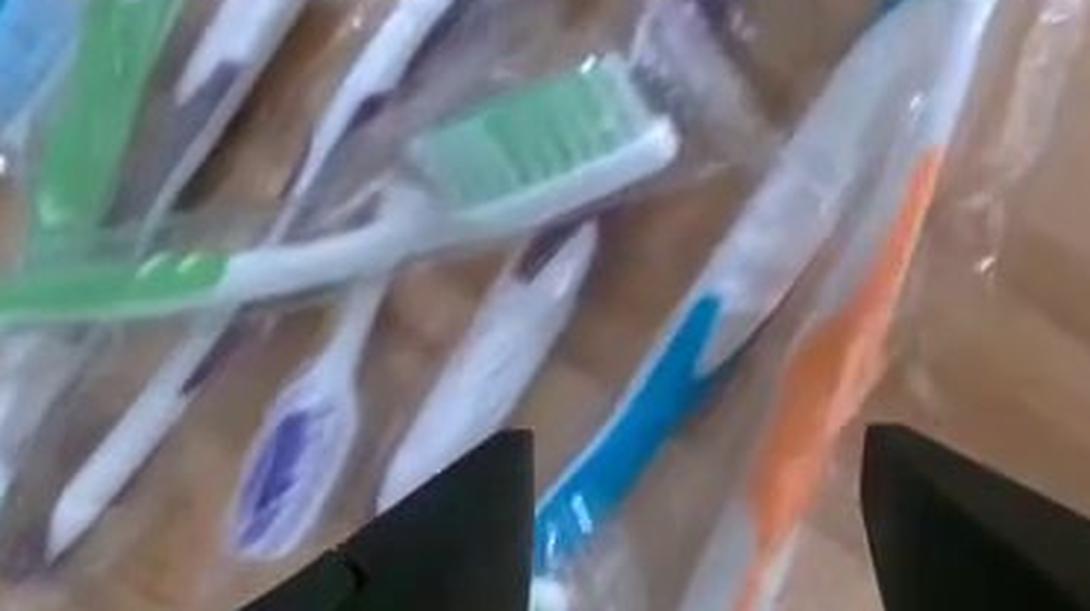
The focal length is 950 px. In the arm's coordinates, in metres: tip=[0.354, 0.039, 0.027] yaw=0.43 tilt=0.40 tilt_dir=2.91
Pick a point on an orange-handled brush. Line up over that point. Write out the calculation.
Orange-handled brush: at (797, 459)
Where the gripper would land: (765, 398)
Offset right in the picture ≈ 0.005 m
Offset up in the picture ≈ -0.008 m
Picture right, in the arm's axes = (cos(yaw), sin(yaw)) = (cos(0.43), sin(0.43)) = (0.909, 0.417)
Picture up, in the arm's axes = (-sin(yaw), cos(yaw)) = (-0.417, 0.909)
Move = offset right × picture right + offset up × picture up = 0.005 × (0.909, 0.417) + (-0.008) × (-0.417, 0.909) = (0.008, -0.005) m
New position = tip + move = (0.354, 0.039) + (0.008, -0.005) = (0.362, 0.034) m
Distance to move = √(0.008² + (-0.005)²) = 0.009 m
Lined up to begin with (within 0.02 m)? 0.009 < 0.02, so yes
